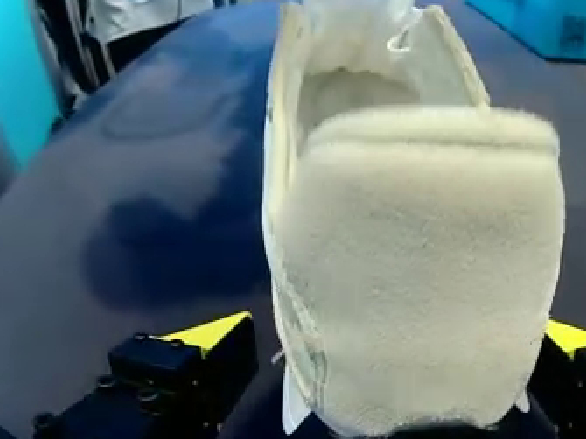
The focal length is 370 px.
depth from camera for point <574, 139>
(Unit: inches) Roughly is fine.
~9 inches.
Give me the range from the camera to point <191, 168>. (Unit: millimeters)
~278 millimeters.
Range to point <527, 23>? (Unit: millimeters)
~355 millimeters.
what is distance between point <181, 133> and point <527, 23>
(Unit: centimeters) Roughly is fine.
~44 centimeters.
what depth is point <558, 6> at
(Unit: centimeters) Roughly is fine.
~28 centimeters.
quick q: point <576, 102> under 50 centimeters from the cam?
Yes.
